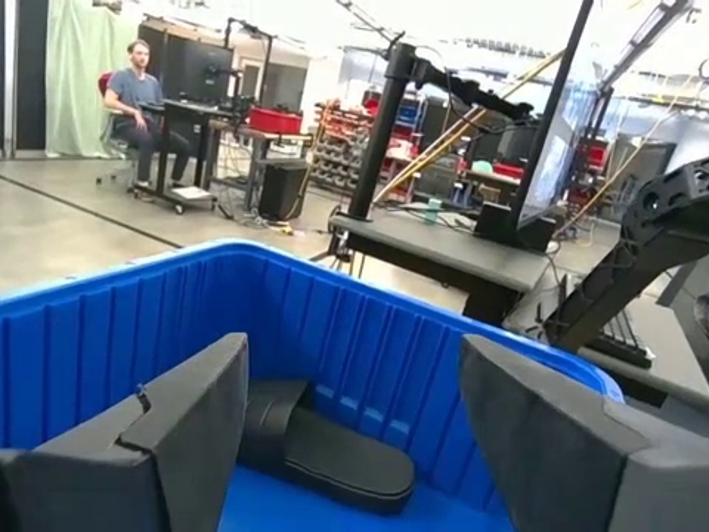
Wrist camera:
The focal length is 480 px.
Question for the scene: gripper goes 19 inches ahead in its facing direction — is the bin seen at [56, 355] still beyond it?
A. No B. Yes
A.

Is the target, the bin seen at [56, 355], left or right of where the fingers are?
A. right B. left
B.

